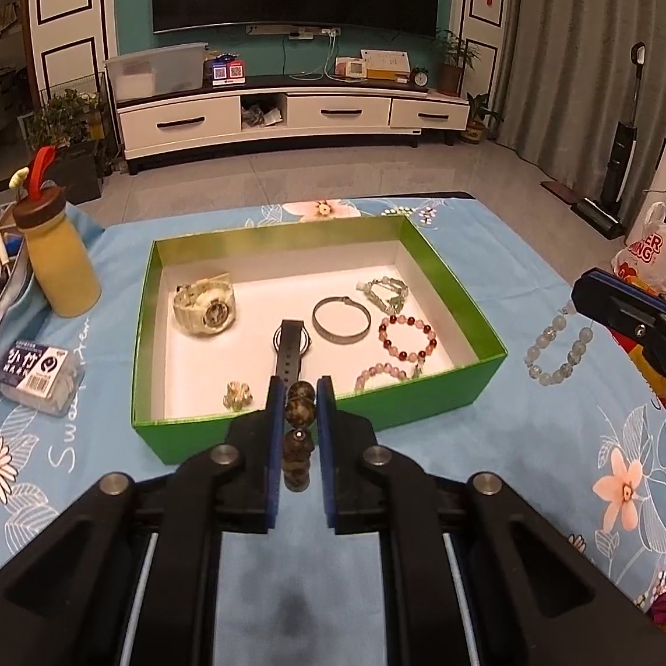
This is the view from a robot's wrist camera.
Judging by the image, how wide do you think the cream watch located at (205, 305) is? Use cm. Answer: 6.1 cm
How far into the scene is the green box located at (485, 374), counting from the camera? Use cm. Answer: 24.9 cm
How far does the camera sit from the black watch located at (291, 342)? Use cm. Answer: 30.3 cm
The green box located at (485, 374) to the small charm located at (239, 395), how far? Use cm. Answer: 19.8 cm
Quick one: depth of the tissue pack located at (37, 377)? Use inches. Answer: 10.0 in
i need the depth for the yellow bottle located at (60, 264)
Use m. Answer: 0.317 m
